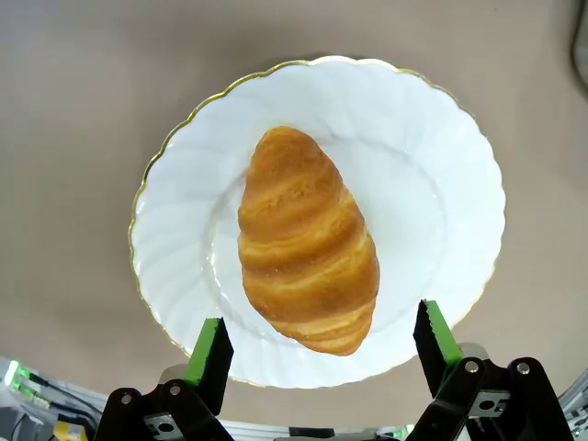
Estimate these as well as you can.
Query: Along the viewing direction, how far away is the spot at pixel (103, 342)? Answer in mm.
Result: Approx. 217 millimeters.
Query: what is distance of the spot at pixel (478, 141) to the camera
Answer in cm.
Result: Approx. 15.5 centimeters.
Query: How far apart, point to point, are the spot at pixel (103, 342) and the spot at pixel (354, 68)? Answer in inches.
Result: Approx. 9.8 inches.
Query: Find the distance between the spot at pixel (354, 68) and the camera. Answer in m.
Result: Approx. 0.133 meters.
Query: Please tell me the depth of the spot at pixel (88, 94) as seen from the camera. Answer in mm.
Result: Approx. 135 millimeters.
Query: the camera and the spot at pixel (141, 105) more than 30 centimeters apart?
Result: Nope.
